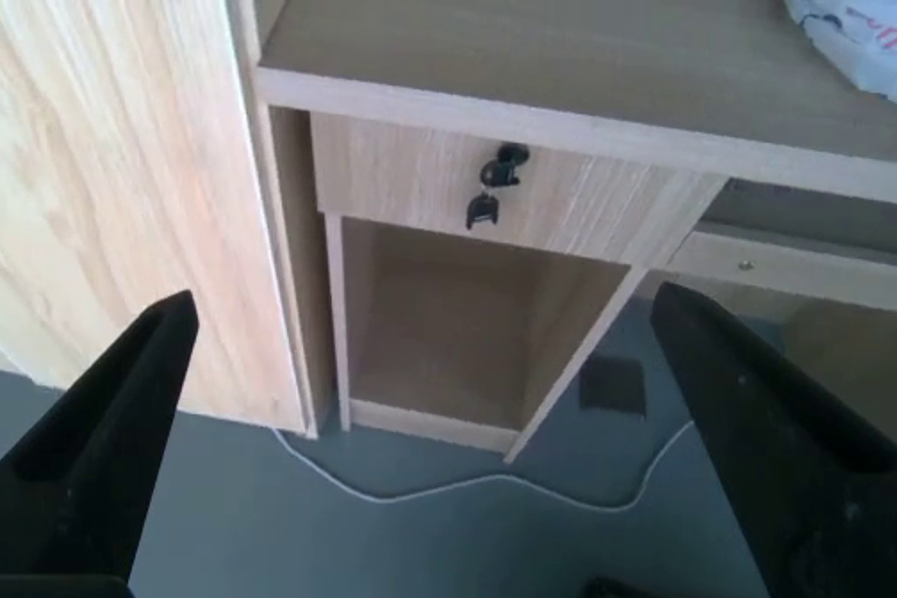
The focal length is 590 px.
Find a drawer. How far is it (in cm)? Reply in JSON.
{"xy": [600, 207], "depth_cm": 43.9}
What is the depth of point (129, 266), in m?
0.570
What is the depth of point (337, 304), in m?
0.647
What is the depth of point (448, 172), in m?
0.435
